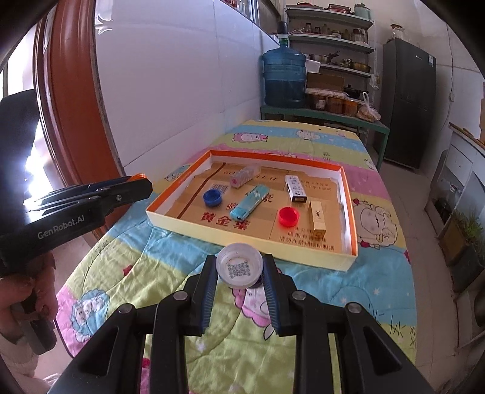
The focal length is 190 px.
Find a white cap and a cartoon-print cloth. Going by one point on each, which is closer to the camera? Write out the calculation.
White cap: at (239, 269), depth ≈ 11.5 cm
Cartoon-print cloth: at (376, 188), depth ≈ 33.1 cm
Compare the depths: 11.5 < 33.1
Closer: white cap
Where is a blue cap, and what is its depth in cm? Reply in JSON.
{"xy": [212, 198], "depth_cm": 31.0}
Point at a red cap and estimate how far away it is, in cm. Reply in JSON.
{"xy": [289, 216], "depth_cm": 27.2}
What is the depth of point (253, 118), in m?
0.924
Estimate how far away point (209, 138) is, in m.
0.564
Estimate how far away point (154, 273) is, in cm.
21.7
